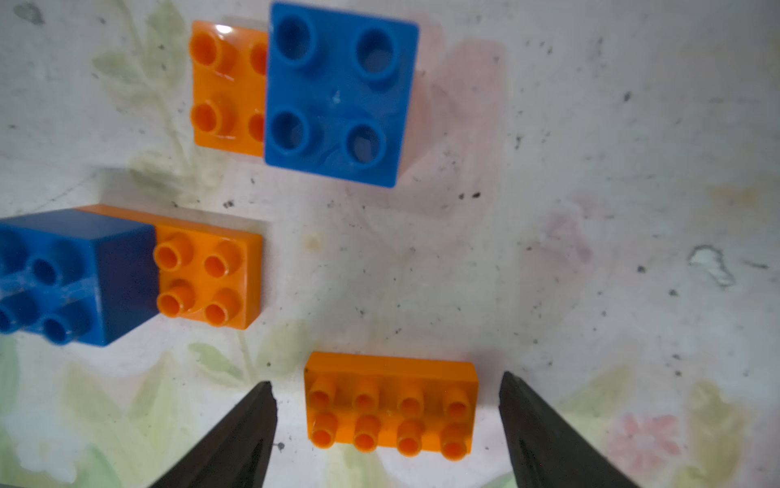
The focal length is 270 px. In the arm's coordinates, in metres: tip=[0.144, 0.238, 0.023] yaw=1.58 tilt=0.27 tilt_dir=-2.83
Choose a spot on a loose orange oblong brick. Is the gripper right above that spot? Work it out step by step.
Loose orange oblong brick: pixel (390, 406)
Where the gripper would land: (388, 385)
Error right in the image ≈ 0.000 m
Error up in the image ≈ -0.008 m
Image right, in the arm's axes = (cos(yaw), sin(yaw)) = (cos(1.58), sin(1.58)) = (-0.009, 1.000)
Image up, in the arm's axes = (-sin(yaw), cos(yaw)) = (-1.000, -0.009)
Move = error right · image right + error up · image up = 0.000 · (-0.009, 1.000) + (-0.008) · (-1.000, -0.009) = (0.008, 0.000) m
New position = tip + move = (0.144, 0.238) + (0.008, 0.000) = (0.152, 0.238) m
Distance to move = √(0.008² + 0.000²) = 0.008 m
Lined up (within 0.02 m)? 0.008 < 0.02, so yes
